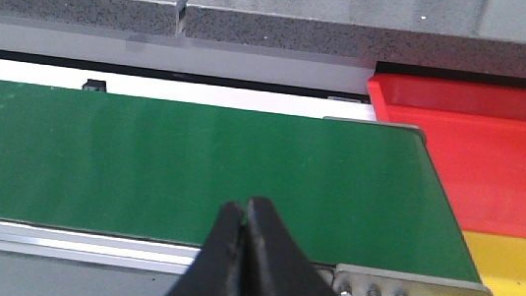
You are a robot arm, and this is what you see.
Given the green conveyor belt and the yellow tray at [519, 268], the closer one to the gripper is the green conveyor belt.
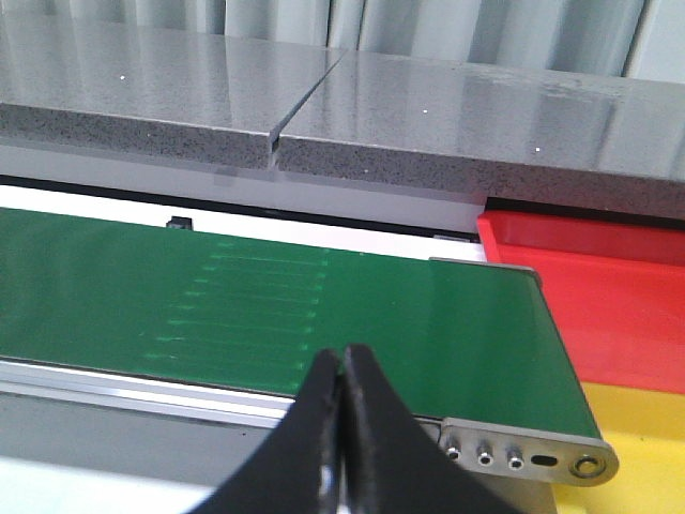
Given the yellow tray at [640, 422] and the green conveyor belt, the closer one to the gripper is the green conveyor belt.
